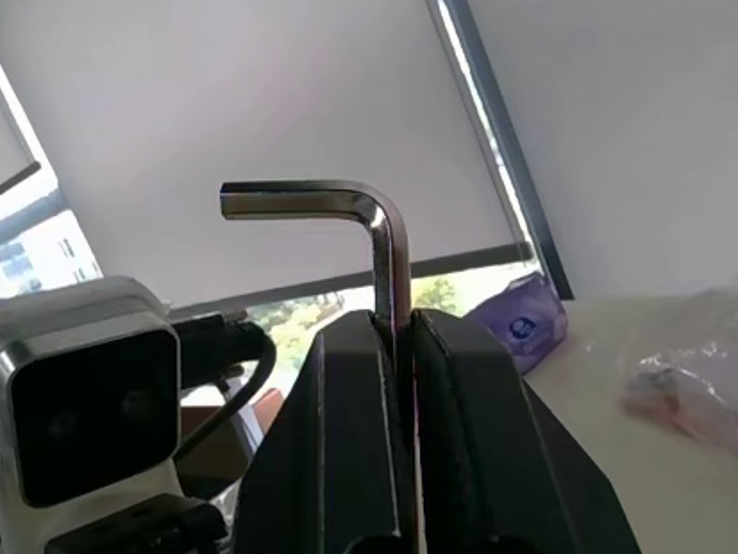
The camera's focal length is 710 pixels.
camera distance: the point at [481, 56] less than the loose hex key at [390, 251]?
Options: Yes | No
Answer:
No
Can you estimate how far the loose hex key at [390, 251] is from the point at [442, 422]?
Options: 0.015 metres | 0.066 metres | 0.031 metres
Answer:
0.031 metres
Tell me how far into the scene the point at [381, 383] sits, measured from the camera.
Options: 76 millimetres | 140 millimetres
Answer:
76 millimetres
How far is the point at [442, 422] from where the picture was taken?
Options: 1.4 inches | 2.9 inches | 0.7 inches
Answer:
2.9 inches
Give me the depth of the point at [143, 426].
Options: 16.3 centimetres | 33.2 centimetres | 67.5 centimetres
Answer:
16.3 centimetres
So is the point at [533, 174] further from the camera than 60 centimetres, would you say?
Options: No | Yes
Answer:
Yes
